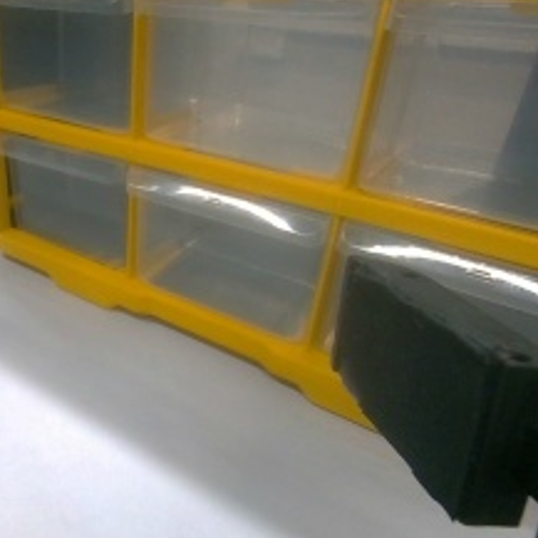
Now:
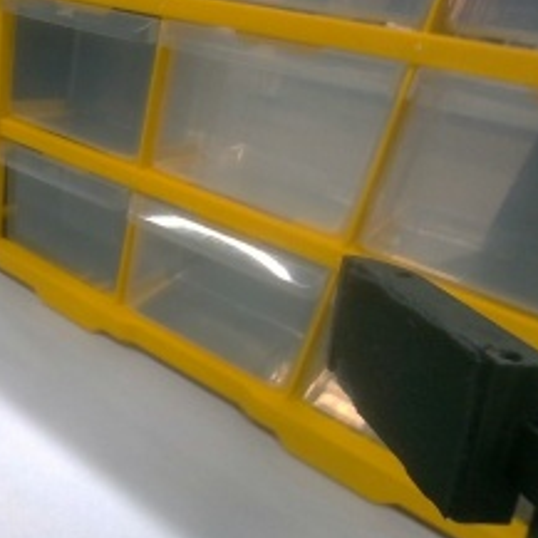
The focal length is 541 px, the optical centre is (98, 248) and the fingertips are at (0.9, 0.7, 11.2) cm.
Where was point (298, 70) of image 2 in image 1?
[277, 19]
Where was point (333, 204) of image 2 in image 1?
[329, 150]
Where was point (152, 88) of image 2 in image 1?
[135, 57]
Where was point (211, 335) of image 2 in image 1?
[226, 298]
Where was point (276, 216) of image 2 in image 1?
[272, 170]
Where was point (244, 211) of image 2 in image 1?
[240, 168]
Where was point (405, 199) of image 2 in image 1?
[404, 136]
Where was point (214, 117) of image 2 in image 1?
[203, 80]
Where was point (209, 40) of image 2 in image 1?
[183, 1]
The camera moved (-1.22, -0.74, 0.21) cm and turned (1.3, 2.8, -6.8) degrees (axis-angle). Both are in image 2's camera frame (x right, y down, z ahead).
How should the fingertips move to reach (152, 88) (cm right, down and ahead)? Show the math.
In image 1: (135, 57)
Lens distortion: small
Without the rotation = (135, 57) rotated by (-1.3, -2.8, 6.8) degrees = (130, 75)
Disparity in x = 130 - 152 = -22 px
Pixels from centre = 130 - 98 = 32 px
Depth = (focal length * move right - pixels from centre * move ahead) / disparity = (541 * (-1.22) - 32 * 0.21) / (-22) = (-660.02 - 6.72) / (-22) = -666.74 / (-22) = 30.3 cm
Right of the camera = (x - centre x) * depth / focal length = (152 - 98) * 30.3 / 541 = 3.0 cm
Down from the camera = (y - centre y) * depth / focal length = (88 - 248) * 30.3 / 541 = -9.0 cm
From the fingertips = (right, down, depth) - fingertips = (3.0, -9.0, 30.3) - (0.9, 0.7, 11.2) = (2.1, -9.7, 19.1) cm
Between the fingers? no
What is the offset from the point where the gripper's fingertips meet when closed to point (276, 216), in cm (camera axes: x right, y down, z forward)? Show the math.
In image 1: (272, 170)
Lens distortion: small
Without the rotation = (272, 170) rotated by (-1.3, -2.8, 6.8) degrees = (250, 203)
Disparity in x = 250 - 276 = -26 px
Pixels from centre = 250 - 98 = 152 px
Depth = (focal length * move right - pixels from centre * move ahead) / disparity = (541 * (-1.22) - 152 * 0.21) / (-26) = (-660.02 - 31.92) / (-26) = -691.94 / (-26) = 26.6 cm
Right of the camera = (x - centre x) * depth / focal length = (276 - 98) * 26.6 / 541 = 8.8 cm
Down from the camera = (y - centre y) * depth / focal length = (216 - 248) * 26.6 / 541 = -1.6 cm
From the fingertips = (right, down, depth) - fingertips = (8.8, -1.6, 26.6) - (0.9, 0.7, 11.2) = (7.9, -2.3, 15.4) cm
Between the fingers? no
